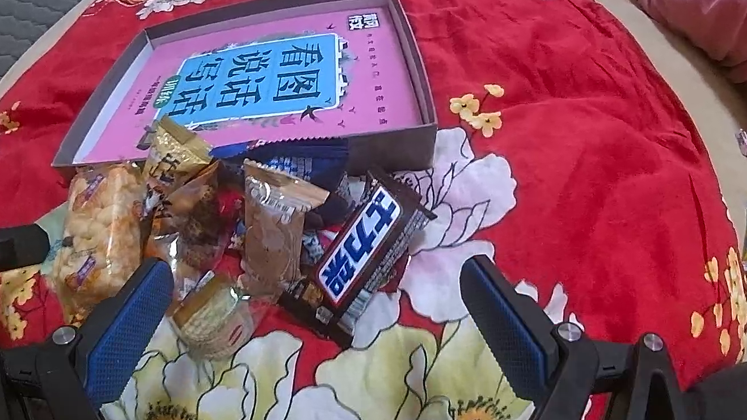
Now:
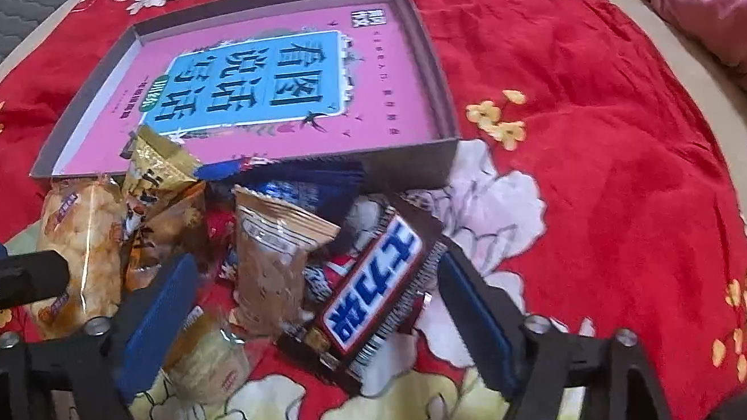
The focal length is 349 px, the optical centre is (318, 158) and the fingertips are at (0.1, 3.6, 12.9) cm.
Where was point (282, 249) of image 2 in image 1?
[282, 211]
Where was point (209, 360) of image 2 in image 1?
[218, 315]
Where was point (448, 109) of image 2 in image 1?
[429, 100]
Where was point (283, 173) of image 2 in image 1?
[284, 151]
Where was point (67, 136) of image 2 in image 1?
[85, 131]
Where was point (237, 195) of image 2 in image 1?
[245, 169]
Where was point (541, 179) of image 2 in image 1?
[514, 160]
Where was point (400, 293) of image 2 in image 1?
[384, 253]
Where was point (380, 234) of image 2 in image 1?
[366, 203]
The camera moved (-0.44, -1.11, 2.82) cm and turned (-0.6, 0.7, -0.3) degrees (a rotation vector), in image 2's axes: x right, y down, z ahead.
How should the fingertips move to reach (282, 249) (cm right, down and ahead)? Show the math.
Match in image 1: (282, 211)
Lens distortion: small
With the camera's turn undone = (282, 211) rotated by (0.6, -0.7, 0.3) degrees = (277, 207)
Disparity in y = 207 - 249 = -42 px
Pixels from centre = 207 - 158 = 49 px
Depth = (focal length · move down - pixels from centre · move ahead) / disparity = (349 · (-1.11) - 49 · 2.82) / (-42) = (-387.39 - 138.18) / (-42) = -525.57 / (-42) = 12.5 cm
Right of the camera = (x - centre x) · depth / focal length = (282 - 318) · 12.5 / 349 = -1.3 cm
Down from the camera = (y - centre y) · depth / focal length = (249 - 158) · 12.5 / 349 = 3.3 cm
From the fingertips = (right, down, depth) - fingertips = (-1.3, 3.3, 12.5) - (0.1, 3.6, 12.9) = (-1.4, -0.3, -0.4) cm
Between the fingers? yes
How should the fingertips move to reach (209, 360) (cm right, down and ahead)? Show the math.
Match in image 1: (218, 315)
Lens distortion: too large to triangulate
Depth by eye ≈ 12.5 cm
Right of the camera ≈ -4.7 cm
Down from the camera ≈ 8.6 cm
From the fingertips = (right, down, depth) - fingertips = (-4.7, 8.6, 12.5) - (0.1, 3.6, 12.9) = (-4.8, 5.0, -0.4) cm
Between the fingers? no
